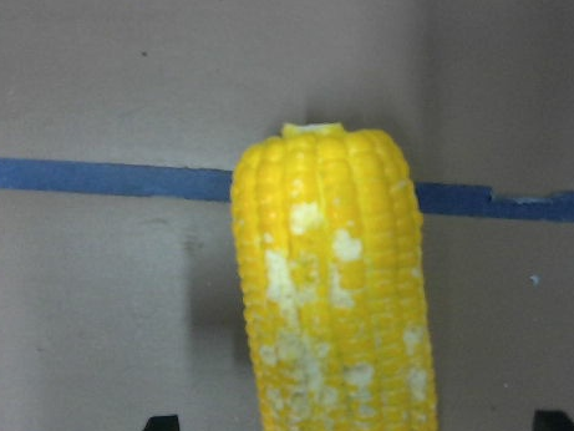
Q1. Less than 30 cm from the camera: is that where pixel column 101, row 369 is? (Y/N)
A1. Y

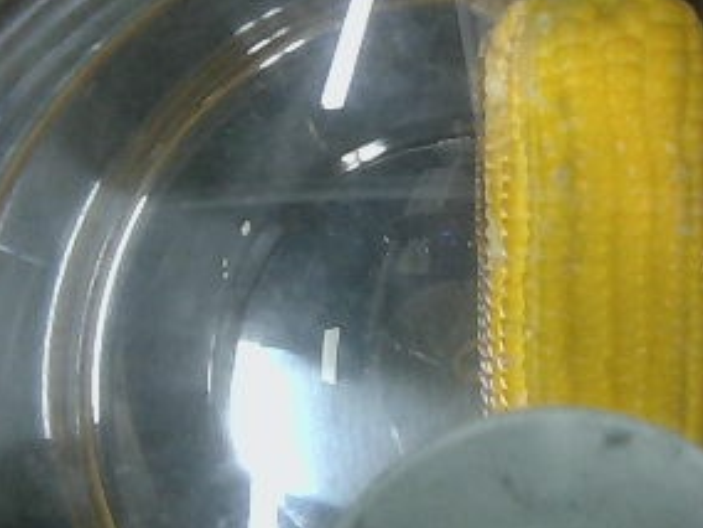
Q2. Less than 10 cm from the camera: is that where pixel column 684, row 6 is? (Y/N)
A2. N

